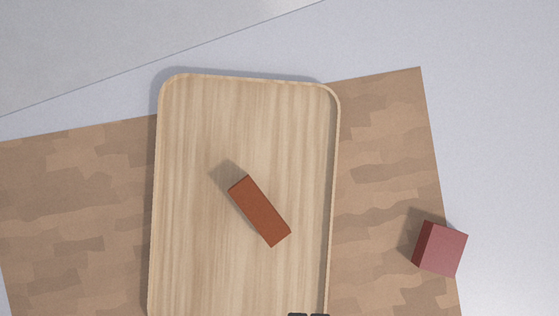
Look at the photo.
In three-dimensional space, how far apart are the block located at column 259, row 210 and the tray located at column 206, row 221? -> ~62 mm.
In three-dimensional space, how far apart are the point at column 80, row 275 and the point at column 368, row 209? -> ~314 mm.
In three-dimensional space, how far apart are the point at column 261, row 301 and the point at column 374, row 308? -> ~127 mm.
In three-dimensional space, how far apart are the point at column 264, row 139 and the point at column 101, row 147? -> ~169 mm.
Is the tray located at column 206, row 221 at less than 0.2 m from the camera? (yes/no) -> No.
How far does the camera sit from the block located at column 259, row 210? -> ~370 mm.
